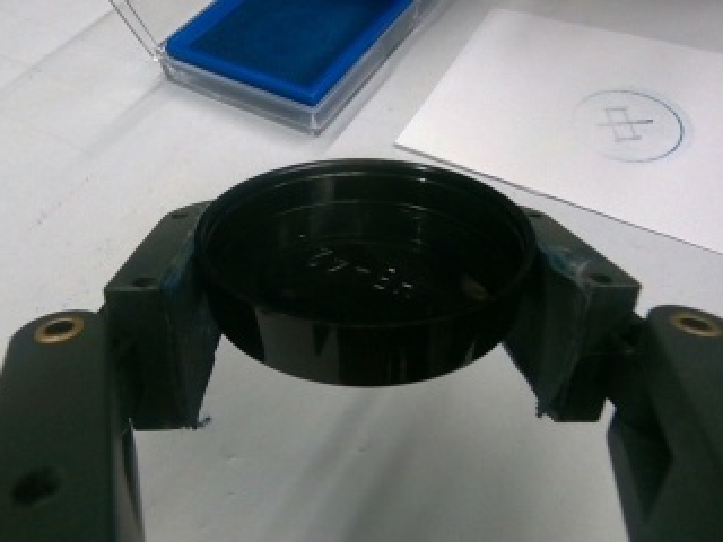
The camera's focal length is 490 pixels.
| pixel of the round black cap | x=362, y=272 |
